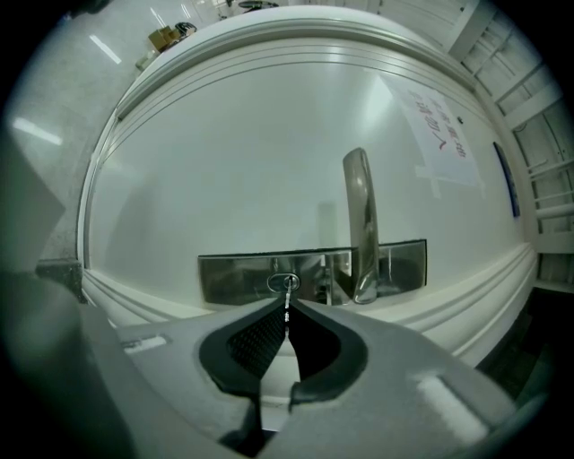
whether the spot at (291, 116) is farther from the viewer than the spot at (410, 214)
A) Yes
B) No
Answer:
A) Yes
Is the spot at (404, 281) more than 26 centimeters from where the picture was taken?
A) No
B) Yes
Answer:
A) No
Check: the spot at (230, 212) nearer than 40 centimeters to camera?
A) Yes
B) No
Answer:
A) Yes
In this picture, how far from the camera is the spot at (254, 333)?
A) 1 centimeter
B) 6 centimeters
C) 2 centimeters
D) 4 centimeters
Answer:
B) 6 centimeters
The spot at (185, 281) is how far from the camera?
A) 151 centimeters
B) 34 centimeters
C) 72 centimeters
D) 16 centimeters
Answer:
D) 16 centimeters
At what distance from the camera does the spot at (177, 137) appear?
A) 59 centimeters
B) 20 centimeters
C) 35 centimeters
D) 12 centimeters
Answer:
B) 20 centimeters
